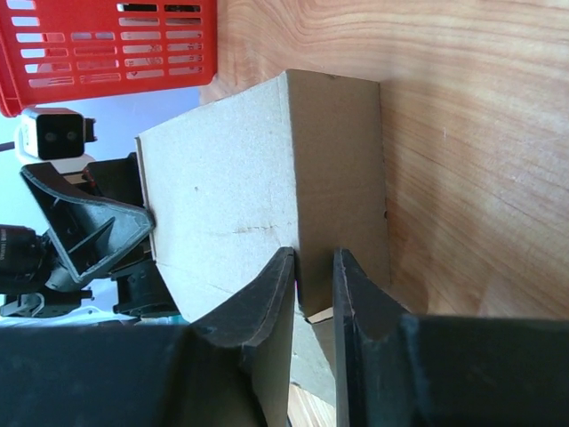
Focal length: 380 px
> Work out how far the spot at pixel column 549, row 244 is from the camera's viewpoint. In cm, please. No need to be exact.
Close to 9 centimeters.
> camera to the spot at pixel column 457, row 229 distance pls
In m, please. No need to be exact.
Its depth is about 0.13 meters.
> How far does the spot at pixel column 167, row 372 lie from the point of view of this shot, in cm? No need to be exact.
Close to 3 centimeters.
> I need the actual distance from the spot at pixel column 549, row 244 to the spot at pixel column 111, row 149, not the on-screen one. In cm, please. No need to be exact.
They're about 80 centimeters apart.
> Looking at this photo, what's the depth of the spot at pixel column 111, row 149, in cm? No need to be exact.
Roughly 77 centimeters from the viewpoint.
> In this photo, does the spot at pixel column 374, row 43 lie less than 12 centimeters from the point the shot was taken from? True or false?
False.
